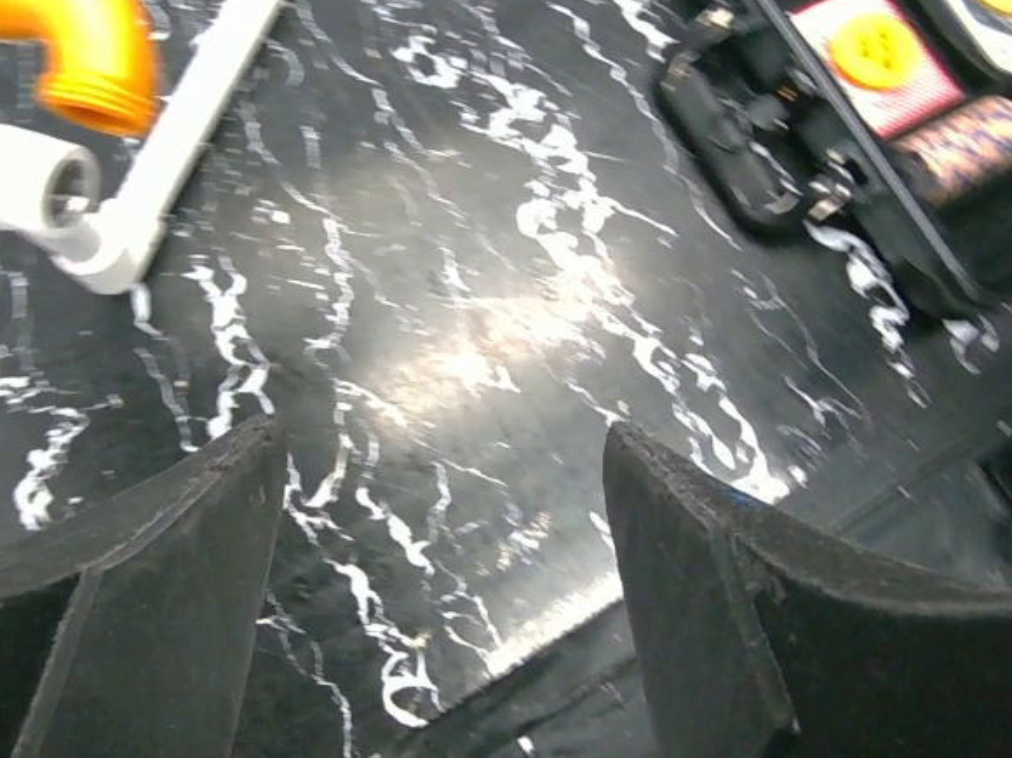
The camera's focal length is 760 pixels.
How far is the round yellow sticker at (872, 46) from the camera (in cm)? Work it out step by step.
Physical size: about 4.9 cm
Edge pixels: (845, 24), (911, 79)
Size in the image = sqrt((911 - 845)^2 + (79 - 24)^2) = 86 px
Distance from the camera = focal length * physical size / size in the image = 760 * 4.9 / 86 = 43.3 cm
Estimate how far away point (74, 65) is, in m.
0.140
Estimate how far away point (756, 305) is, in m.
0.438
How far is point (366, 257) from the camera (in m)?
0.440
